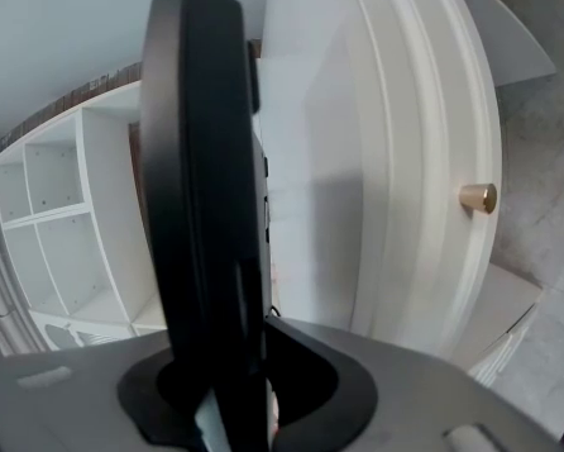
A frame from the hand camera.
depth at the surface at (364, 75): 8.5 cm
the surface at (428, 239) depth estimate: 11.4 cm
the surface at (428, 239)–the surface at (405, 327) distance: 7.4 cm
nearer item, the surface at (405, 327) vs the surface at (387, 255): The surface at (387, 255)
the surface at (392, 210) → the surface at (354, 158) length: 3.8 cm
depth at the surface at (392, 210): 10.4 cm
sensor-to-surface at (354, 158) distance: 11.2 cm
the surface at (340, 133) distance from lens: 12.1 cm
